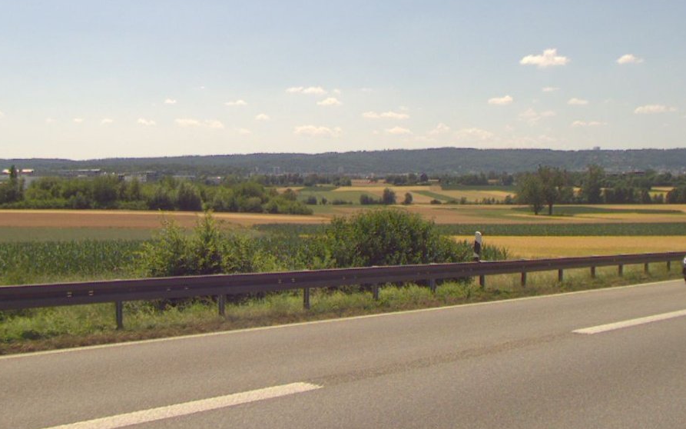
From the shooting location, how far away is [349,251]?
20330 millimetres

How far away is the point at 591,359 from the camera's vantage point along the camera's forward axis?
910cm

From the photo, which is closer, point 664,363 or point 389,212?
point 664,363

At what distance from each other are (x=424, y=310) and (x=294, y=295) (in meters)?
2.90

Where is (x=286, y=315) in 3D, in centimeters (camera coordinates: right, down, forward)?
(-95, 159, 1245)

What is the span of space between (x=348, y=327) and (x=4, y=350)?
4.92 meters

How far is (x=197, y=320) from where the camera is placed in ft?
37.2

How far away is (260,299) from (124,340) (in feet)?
18.8

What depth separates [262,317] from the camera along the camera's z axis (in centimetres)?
1206

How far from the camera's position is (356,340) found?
1016cm

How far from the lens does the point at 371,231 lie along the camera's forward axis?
2098cm

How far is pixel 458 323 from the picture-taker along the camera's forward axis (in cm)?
1228

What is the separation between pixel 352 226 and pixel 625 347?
38.4 ft

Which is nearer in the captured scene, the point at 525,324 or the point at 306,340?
the point at 306,340

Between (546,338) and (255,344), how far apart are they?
3943mm

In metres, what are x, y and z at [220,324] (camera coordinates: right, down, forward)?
(-1.86, 1.59, 11.30)

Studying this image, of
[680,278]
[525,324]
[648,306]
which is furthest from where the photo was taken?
[680,278]

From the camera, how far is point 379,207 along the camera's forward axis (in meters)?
22.1

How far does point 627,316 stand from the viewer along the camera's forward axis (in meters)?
13.6

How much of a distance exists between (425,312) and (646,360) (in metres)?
5.09

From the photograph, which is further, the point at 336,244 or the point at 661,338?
the point at 336,244

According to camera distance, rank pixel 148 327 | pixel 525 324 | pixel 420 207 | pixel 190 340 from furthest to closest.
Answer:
pixel 420 207
pixel 525 324
pixel 148 327
pixel 190 340

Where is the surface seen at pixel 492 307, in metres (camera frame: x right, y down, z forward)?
(2.71, 1.68, 14.76)
